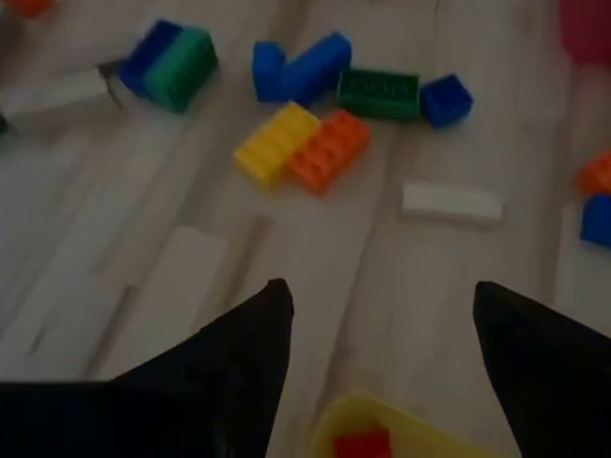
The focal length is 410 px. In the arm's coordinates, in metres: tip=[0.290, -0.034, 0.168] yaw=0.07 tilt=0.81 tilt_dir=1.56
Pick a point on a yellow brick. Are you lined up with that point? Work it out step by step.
Yellow brick: at (279, 138)
Going straight down, the gripper lands at: (347, 382)
Offset right in the picture ≈ -0.053 m
Offset up in the picture ≈ 0.167 m
Picture right, in the arm's axes = (cos(yaw), sin(yaw)) = (cos(0.07), sin(0.07)) = (0.998, 0.070)
Picture up, in the arm's axes = (-sin(yaw), cos(yaw)) = (-0.070, 0.998)
Move = offset right · picture right + offset up · picture up = -0.053 · (0.998, 0.070) + 0.167 · (-0.070, 0.998) = (-0.065, 0.163) m
Goal = tip + move = (0.290, -0.034) + (-0.065, 0.163) = (0.225, 0.129) m
Length of the move = √((-0.065)² + 0.163²) = 0.175 m
Lined up (within 0.02 m)? 0.175 ≥ 0.02, so no
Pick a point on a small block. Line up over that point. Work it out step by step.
Small block: at (471, 205)
Going straight down, the gripper lands at: (347, 382)
Offset right in the picture ≈ 0.088 m
Offset up in the picture ≈ 0.119 m
Picture right, in the arm's axes = (cos(yaw), sin(yaw)) = (cos(0.07), sin(0.07)) = (0.998, 0.070)
Picture up, in the arm's axes = (-sin(yaw), cos(yaw)) = (-0.070, 0.998)
Move = offset right · picture right + offset up · picture up = 0.088 · (0.998, 0.070) + 0.119 · (-0.070, 0.998) = (0.079, 0.125) m
Goal = tip + move = (0.290, -0.034) + (0.079, 0.125) = (0.369, 0.091) m
Length of the move = √(0.079² + 0.125²) = 0.148 m
Lined up to begin with (within 0.02 m)? 0.148 ≥ 0.02, so no
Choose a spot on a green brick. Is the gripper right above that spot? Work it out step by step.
Green brick: at (378, 94)
Going straight down, the gripper lands at: (347, 382)
Offset right in the picture ≈ 0.021 m
Offset up in the picture ≈ 0.210 m
Picture right, in the arm's axes = (cos(yaw), sin(yaw)) = (cos(0.07), sin(0.07)) = (0.998, 0.070)
Picture up, in the arm's axes = (-sin(yaw), cos(yaw)) = (-0.070, 0.998)
Move = offset right · picture right + offset up · picture up = 0.021 · (0.998, 0.070) + 0.210 · (-0.070, 0.998) = (0.006, 0.211) m
Goal = tip + move = (0.290, -0.034) + (0.006, 0.211) = (0.296, 0.177) m
Length of the move = √(0.006² + 0.211²) = 0.211 m
Lined up (within 0.02 m)? 0.211 ≥ 0.02, so no
